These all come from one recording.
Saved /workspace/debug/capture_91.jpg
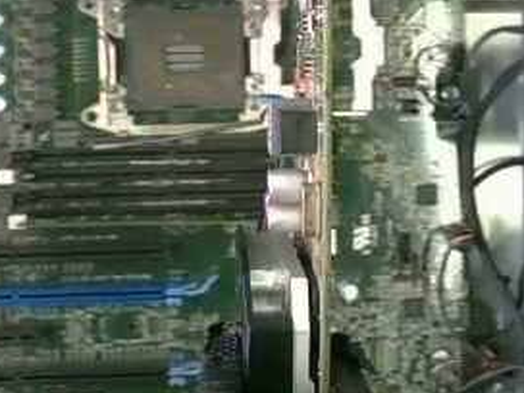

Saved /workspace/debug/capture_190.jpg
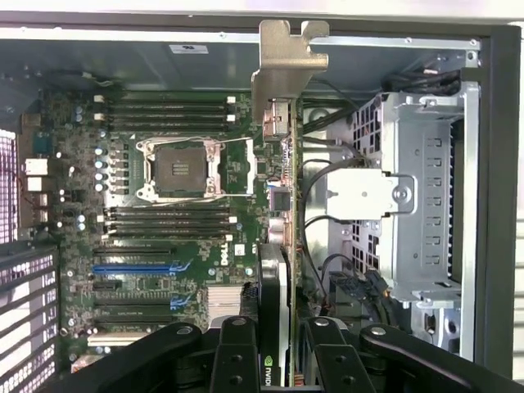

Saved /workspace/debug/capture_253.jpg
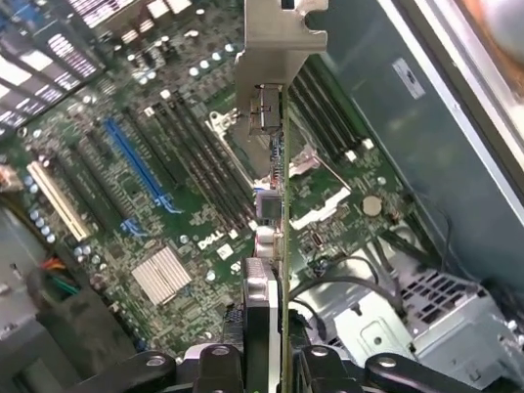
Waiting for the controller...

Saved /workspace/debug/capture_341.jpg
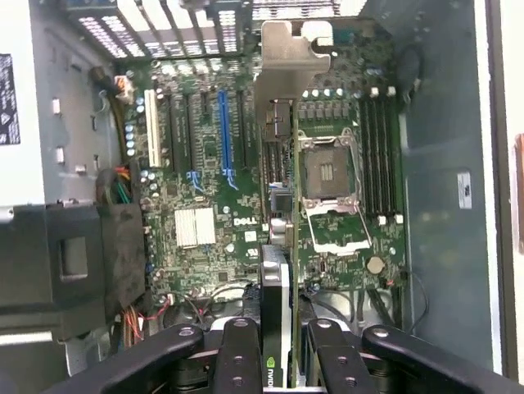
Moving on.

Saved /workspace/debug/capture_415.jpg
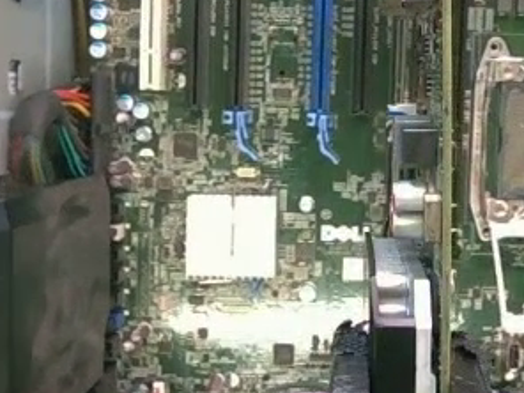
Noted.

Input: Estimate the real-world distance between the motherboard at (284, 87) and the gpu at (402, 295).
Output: approx 22.6 cm
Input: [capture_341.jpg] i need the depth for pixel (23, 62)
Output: Approximately 22.7 cm.
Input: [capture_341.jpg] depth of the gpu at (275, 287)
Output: The gpu at (275, 287) sits about 12.8 cm away.
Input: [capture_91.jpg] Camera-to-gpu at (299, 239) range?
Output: 15.0 cm or so.
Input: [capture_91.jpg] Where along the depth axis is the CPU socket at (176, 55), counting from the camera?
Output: About 37.3 cm.
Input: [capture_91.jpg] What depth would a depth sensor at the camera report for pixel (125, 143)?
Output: Around 37.5 cm.
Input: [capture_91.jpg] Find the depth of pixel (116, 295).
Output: The camera is 38.4 cm from pixel (116, 295).
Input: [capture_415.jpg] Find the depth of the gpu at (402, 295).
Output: Close to 13.5 cm.
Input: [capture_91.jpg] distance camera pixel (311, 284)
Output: Around 14.0 cm.
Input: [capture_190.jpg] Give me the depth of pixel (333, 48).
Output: Its depth is about 24.5 cm.
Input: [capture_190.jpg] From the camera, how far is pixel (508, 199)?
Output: Maybe 24.2 cm.
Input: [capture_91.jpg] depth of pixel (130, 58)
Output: It's roughly 37.1 cm from the lens.
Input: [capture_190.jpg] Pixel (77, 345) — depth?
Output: The depth is 37.7 cm.
